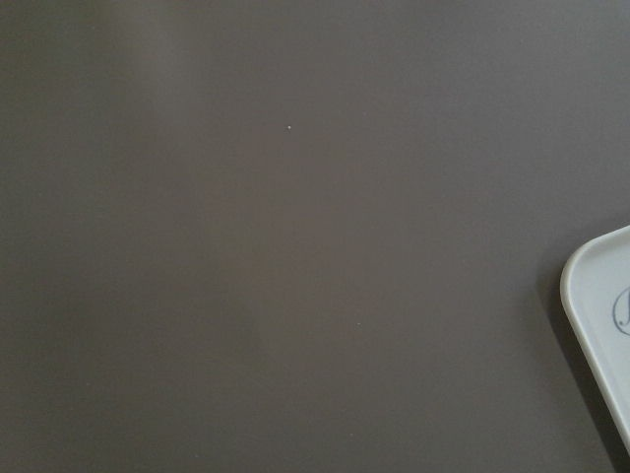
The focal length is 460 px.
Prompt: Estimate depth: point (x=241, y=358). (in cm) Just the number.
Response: 27.3

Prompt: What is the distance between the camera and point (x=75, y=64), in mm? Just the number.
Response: 302

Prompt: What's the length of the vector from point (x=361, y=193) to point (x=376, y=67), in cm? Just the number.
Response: 8.7

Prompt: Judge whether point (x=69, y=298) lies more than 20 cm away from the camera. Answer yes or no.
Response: Yes

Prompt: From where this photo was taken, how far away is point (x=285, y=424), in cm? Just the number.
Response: 26.7

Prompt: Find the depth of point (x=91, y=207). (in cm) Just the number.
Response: 28.7

